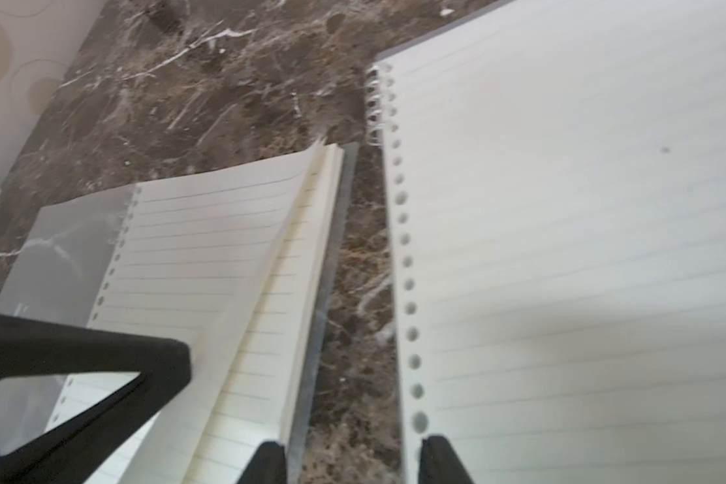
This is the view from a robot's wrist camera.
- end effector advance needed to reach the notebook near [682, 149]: 7.6 cm
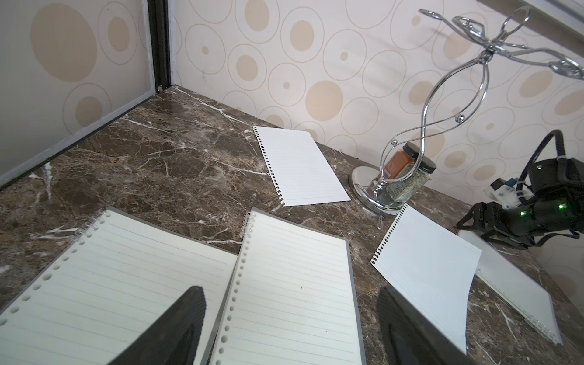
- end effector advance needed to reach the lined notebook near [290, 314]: 10.0 cm
